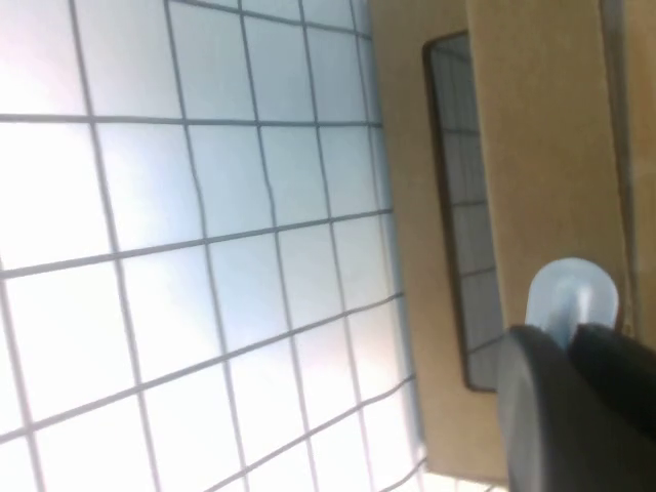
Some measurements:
Which is nearer to the camera, would you say: the spot at (116, 46) or the spot at (372, 299)?
A: the spot at (116, 46)
B: the spot at (372, 299)
A
So how far away from us is the spot at (206, 202) in this picture?
A: 429 millimetres
B: 262 millimetres
B
What's the z-distance of the spot at (311, 380) from the camera?
A: 300 millimetres
B: 1102 millimetres
C: 575 millimetres
D: 156 millimetres
A
What is the direct line distance between the spot at (116, 46) and the spot at (466, 108)?
A: 190 millimetres
B: 56 millimetres
C: 126 millimetres
D: 84 millimetres
A
How far is the spot at (372, 299) located from the spot at (311, 380)?
A: 111 millimetres
B: 191 millimetres
C: 327 millimetres
D: 65 millimetres
D
What's the depth to the spot at (365, 384)?
A: 863 millimetres
B: 331 millimetres
C: 534 millimetres
D: 205 millimetres
B
Between the spot at (365, 384) and the spot at (304, 127), what's the distance?
A: 139 millimetres
B: 89 millimetres
A
Distance from camera to the spot at (466, 108): does it exceed 480 millimetres?
A: No
B: Yes
A
